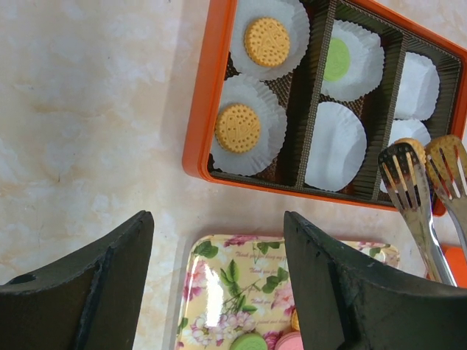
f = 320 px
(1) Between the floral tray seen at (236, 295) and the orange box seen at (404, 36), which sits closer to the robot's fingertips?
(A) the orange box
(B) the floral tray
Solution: (B)
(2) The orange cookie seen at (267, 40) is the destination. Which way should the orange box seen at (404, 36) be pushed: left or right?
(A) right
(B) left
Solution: (B)
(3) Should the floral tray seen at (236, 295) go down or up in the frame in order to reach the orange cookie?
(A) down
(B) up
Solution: (B)
